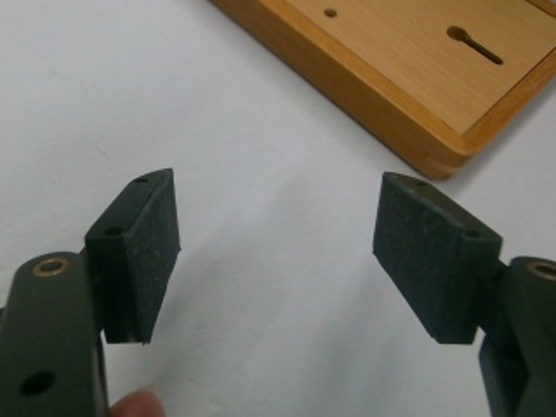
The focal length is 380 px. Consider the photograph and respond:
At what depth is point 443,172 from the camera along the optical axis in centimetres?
15.0

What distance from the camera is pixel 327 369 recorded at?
0.117m

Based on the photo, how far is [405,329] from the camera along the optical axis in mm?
127

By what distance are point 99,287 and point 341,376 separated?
7.9cm

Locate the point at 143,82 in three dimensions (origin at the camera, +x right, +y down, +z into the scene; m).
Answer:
(-0.058, -0.054, 0.159)

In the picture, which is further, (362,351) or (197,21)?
(197,21)

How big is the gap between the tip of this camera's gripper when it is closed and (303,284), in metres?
0.039

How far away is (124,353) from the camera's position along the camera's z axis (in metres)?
0.109

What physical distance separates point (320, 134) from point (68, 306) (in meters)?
0.124

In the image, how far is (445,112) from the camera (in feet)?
0.477

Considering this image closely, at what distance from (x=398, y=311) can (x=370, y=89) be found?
8.2 cm

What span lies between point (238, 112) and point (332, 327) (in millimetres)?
94

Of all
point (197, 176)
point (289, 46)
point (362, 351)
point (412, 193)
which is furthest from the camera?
point (289, 46)

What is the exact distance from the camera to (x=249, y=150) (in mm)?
151

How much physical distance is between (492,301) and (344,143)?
98 mm

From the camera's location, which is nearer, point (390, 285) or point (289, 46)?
point (390, 285)

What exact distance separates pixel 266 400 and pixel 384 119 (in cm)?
11.0

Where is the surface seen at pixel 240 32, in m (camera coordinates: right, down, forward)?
(-0.019, -0.086, 0.184)

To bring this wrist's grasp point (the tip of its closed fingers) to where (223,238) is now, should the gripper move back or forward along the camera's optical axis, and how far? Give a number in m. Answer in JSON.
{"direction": "forward", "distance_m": 0.024}

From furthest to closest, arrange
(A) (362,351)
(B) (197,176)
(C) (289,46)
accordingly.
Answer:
1. (C) (289,46)
2. (B) (197,176)
3. (A) (362,351)

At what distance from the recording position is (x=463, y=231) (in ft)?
0.249

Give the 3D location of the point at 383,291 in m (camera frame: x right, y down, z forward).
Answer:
(0.036, 0.028, 0.132)

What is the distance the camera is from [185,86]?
162 mm

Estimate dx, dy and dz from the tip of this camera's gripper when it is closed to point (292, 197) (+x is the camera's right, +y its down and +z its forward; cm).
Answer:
(0.8, 0.0, 3.7)

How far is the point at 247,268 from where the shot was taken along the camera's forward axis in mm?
128

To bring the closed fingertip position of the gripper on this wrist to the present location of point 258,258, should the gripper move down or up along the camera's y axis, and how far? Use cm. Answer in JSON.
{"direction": "down", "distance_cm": 2.2}

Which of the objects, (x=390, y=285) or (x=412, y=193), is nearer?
(x=412, y=193)
